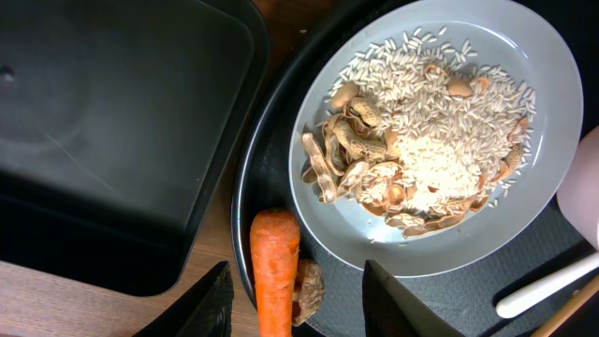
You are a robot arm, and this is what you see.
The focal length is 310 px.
Does the hand's line of travel pass the carrot @ (274,271) at a distance of 4 centimetres or less?
(1) Yes
(2) No
2
If we only count the gripper's forward direction, how far is the carrot @ (274,271) from the fingertips?
(1) 7.6 centimetres
(2) 21.6 centimetres
(3) 12.8 centimetres
1
